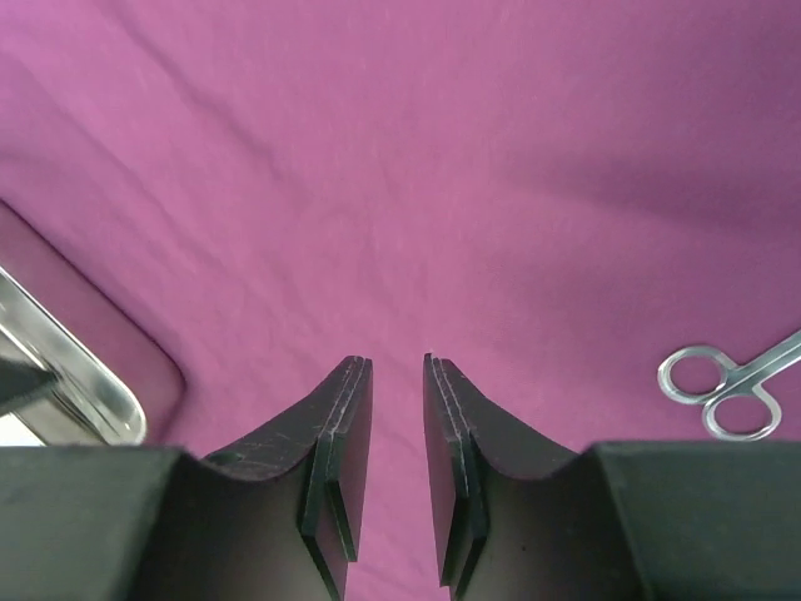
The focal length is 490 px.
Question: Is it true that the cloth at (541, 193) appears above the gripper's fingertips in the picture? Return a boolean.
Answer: True.

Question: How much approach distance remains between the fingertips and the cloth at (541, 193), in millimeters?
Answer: 92 mm.

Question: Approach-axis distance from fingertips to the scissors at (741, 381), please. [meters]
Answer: 0.026 m in the pointing direction.

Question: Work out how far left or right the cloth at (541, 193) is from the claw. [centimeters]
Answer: 6.6 cm right to line up with the cloth at (541, 193).

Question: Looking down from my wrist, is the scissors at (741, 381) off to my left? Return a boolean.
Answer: false

